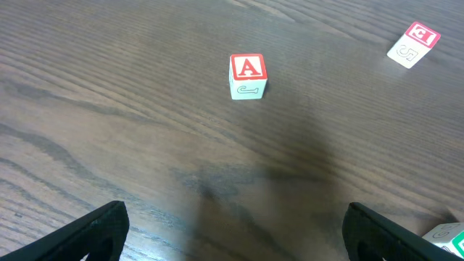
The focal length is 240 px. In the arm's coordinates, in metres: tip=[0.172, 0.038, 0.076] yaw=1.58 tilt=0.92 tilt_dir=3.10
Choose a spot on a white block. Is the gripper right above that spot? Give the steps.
White block: at (419, 38)
Going straight down, the gripper lands at: (224, 229)
Error right in the picture ≈ 0.194 m
Error up in the picture ≈ 0.180 m
Picture right, in the arm's axes = (cos(yaw), sin(yaw)) = (cos(1.58), sin(1.58)) = (-0.009, 1.000)
Picture up, in the arm's axes = (-sin(yaw), cos(yaw)) = (-1.000, -0.009)
Move = error right × picture right + error up × picture up = 0.194 × (-0.009, 1.000) + 0.180 × (-1.000, -0.009) = (-0.182, 0.192) m
Goal = tip + move = (0.172, 0.038) + (-0.182, 0.192) = (-0.010, 0.230) m
Length of the move = √((-0.182)² + 0.192²) = 0.265 m
Lined up (within 0.02 m)? 0.265 ≥ 0.02, so no
